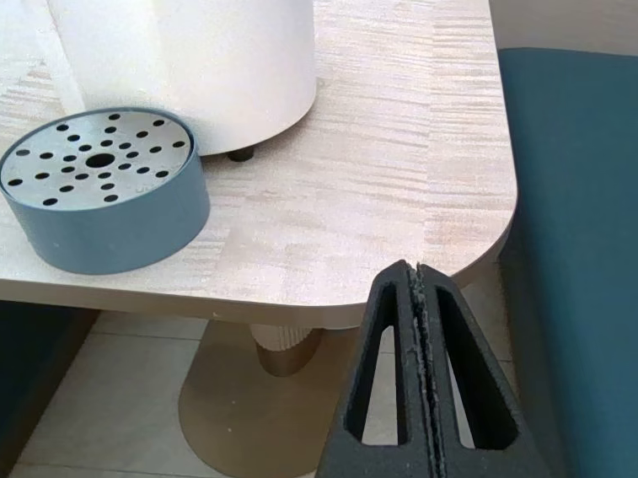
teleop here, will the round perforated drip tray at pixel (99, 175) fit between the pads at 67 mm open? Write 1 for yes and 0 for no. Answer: 0
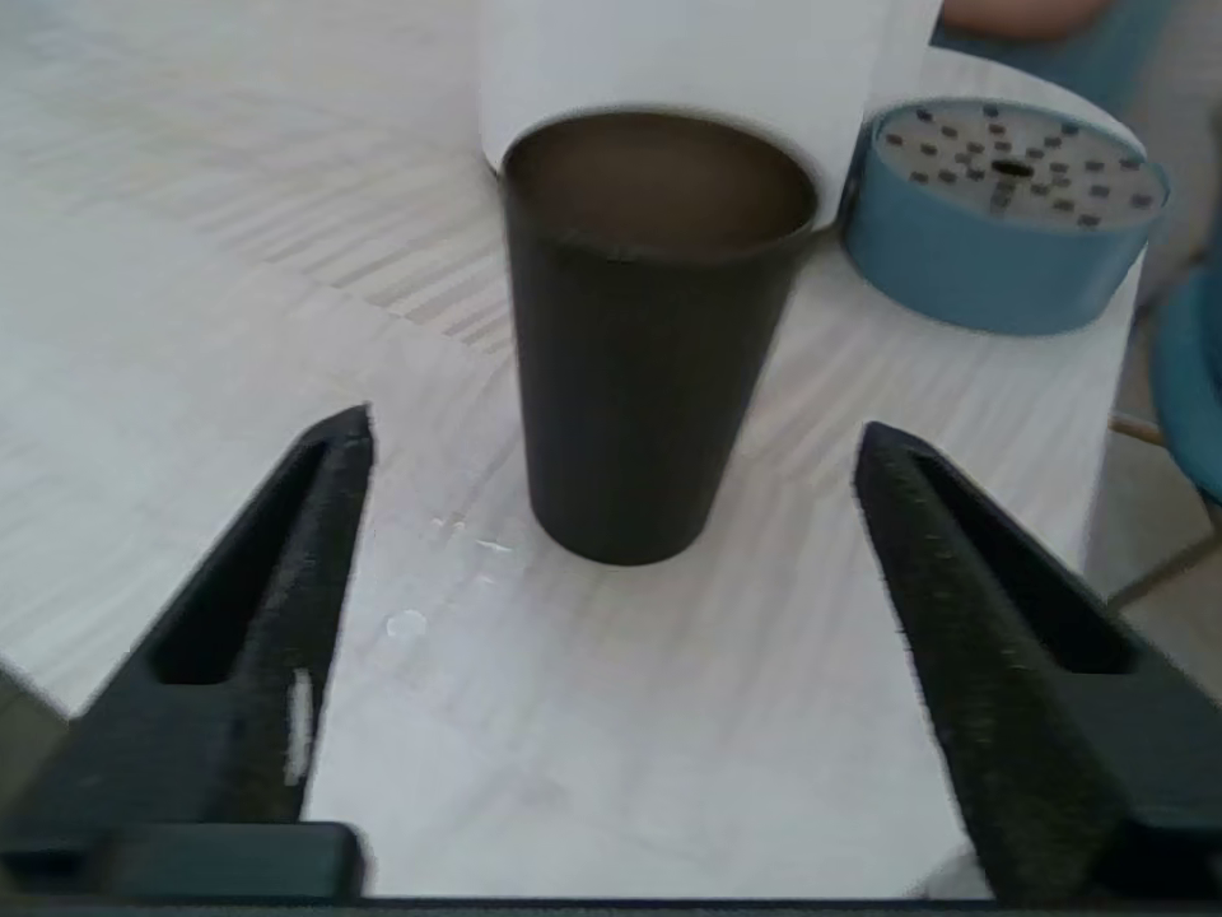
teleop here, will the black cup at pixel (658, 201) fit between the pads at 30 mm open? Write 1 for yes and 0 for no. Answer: 0
